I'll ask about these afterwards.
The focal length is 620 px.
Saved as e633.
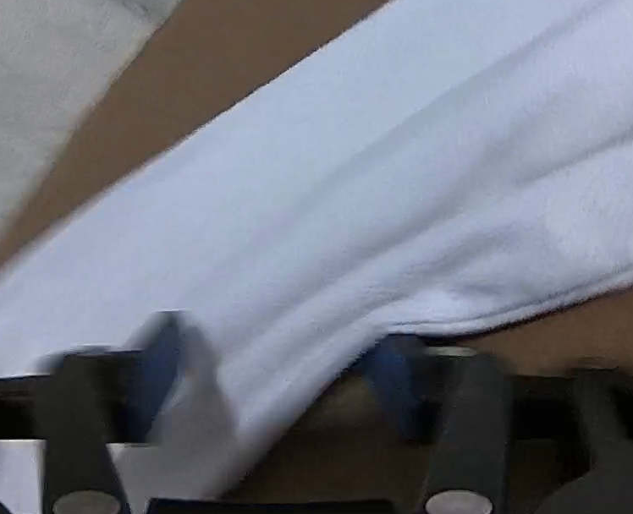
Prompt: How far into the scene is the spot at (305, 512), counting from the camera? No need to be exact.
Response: 62 mm

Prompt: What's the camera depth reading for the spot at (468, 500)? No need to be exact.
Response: 62 mm

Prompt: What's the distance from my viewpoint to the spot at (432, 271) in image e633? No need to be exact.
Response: 141 mm

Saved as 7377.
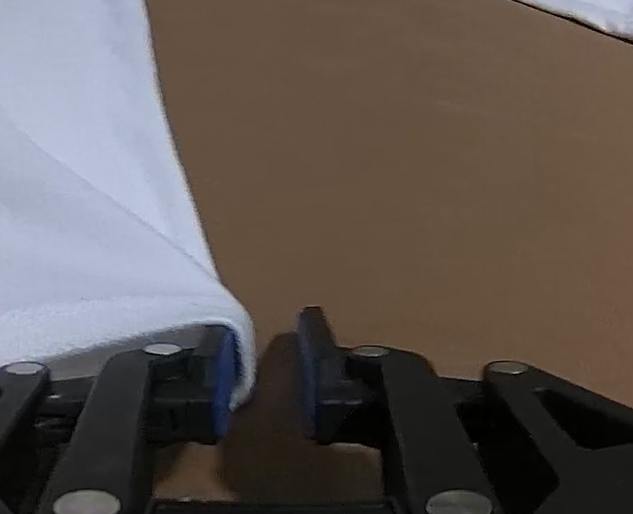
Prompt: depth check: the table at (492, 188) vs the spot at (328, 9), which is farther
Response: The spot at (328, 9)

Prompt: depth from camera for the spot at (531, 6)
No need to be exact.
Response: 367 mm

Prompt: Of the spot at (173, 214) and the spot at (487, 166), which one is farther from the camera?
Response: The spot at (487, 166)

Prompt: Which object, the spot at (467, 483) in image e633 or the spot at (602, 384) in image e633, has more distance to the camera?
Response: The spot at (602, 384) in image e633

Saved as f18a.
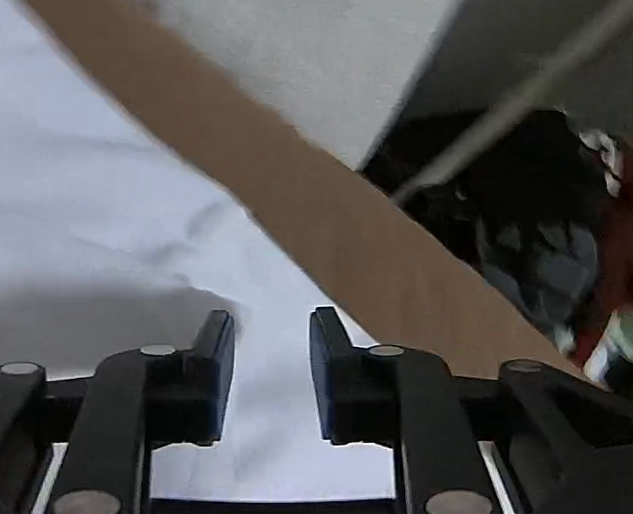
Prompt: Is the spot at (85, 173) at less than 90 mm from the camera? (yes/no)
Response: No

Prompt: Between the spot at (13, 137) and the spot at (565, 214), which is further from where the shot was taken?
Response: The spot at (565, 214)

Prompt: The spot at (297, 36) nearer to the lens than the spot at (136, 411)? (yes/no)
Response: No

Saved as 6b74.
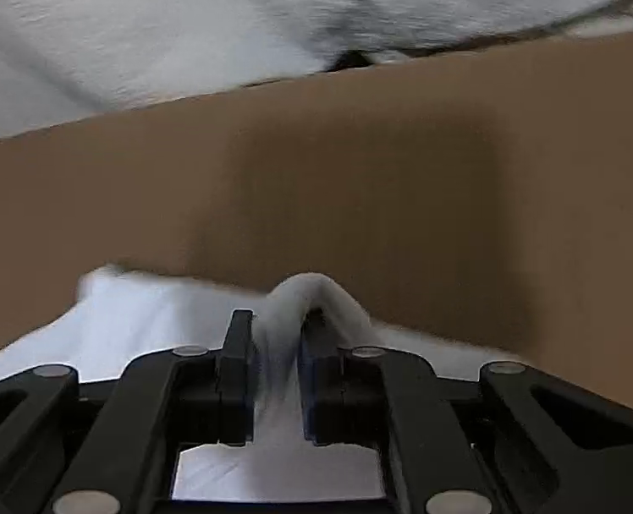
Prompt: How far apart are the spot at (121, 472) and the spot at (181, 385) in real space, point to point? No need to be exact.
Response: 34 mm

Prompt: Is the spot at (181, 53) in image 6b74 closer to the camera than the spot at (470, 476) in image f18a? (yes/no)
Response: No

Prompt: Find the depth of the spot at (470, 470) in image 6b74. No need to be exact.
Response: 68 mm

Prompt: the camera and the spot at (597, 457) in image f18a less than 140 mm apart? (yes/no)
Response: Yes

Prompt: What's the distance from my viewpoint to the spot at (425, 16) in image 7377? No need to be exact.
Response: 336 mm

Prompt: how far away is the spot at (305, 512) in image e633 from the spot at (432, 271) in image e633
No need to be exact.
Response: 87 mm

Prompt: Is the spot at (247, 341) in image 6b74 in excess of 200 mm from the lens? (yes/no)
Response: No

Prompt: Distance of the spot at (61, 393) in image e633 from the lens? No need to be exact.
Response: 84 mm

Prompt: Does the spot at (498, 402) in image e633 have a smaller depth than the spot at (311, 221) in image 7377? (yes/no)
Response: Yes

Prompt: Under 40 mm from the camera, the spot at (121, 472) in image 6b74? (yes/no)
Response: No

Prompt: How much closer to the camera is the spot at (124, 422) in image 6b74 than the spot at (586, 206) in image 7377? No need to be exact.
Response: 153 mm

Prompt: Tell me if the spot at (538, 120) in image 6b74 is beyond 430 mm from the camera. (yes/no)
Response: No

